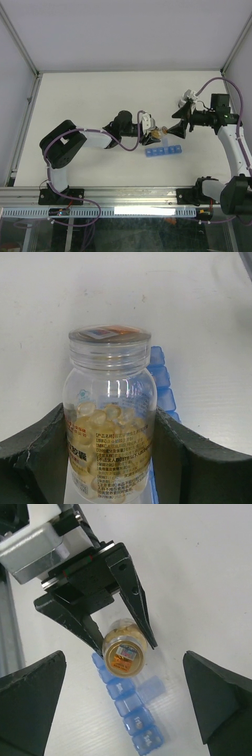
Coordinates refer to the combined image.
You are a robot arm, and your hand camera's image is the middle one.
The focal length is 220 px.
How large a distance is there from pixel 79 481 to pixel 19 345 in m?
0.25

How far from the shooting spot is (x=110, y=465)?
110 mm

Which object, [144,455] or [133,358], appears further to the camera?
[144,455]

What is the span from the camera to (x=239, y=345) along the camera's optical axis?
0.968ft

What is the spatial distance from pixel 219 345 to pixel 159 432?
0.728 feet

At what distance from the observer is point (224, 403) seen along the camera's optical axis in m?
0.25

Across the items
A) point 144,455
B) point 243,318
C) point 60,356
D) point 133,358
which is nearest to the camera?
point 133,358

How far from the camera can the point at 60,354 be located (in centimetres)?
29.5

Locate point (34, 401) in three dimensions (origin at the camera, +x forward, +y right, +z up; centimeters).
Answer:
(26.0, -11.1, -2.9)

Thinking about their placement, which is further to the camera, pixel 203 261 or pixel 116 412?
pixel 203 261

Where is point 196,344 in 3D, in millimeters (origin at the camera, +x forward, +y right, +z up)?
(298, 93, 44)

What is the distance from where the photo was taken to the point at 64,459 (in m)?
0.12

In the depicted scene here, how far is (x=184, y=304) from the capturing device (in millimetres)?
336

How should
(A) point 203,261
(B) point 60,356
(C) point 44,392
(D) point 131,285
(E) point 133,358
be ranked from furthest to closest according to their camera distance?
1. (A) point 203,261
2. (D) point 131,285
3. (B) point 60,356
4. (C) point 44,392
5. (E) point 133,358

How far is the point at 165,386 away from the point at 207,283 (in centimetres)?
21.5

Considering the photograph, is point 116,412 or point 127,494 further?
point 127,494

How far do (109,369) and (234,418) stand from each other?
20.2 centimetres

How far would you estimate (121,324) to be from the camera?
318 mm

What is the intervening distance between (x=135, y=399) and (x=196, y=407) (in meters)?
0.17

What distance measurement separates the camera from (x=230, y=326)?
0.31 metres

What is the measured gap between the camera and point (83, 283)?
0.37 meters

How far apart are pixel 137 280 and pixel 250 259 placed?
0.20 meters

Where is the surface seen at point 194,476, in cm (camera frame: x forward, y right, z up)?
(6.6, 2.0, -2.9)
